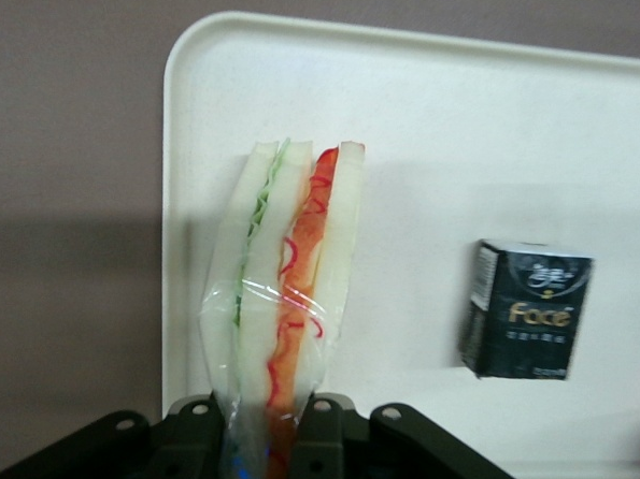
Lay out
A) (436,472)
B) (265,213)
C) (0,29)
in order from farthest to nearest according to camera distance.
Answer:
(0,29) > (265,213) > (436,472)

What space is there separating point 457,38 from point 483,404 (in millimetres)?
214

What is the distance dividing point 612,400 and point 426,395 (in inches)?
4.95

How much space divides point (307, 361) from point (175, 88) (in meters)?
0.15

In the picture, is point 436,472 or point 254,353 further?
point 254,353

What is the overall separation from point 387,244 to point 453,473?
0.491 ft

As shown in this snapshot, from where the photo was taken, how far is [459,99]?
220 millimetres

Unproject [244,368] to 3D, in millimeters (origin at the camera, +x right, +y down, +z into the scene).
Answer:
(-23, 39, 126)

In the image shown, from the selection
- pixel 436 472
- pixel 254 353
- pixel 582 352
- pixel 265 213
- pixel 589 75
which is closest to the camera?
pixel 436 472

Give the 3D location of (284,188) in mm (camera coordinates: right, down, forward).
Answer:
(-13, -19, 158)

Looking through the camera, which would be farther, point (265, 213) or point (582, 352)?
point (582, 352)

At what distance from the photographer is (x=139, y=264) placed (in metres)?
0.22

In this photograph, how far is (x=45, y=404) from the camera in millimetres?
231

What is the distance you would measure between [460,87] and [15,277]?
254 mm

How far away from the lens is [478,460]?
0.311 ft

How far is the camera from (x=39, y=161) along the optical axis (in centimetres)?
20.6

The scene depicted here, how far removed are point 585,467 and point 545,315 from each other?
0.14 m

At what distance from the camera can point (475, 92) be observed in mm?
220

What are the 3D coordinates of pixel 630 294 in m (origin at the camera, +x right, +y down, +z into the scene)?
(0.191, 0.034, 0.255)

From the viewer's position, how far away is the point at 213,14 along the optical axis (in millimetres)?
201

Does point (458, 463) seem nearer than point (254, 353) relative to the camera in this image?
Yes

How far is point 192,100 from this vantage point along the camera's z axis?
20.5 centimetres

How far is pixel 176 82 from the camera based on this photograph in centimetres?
20.1
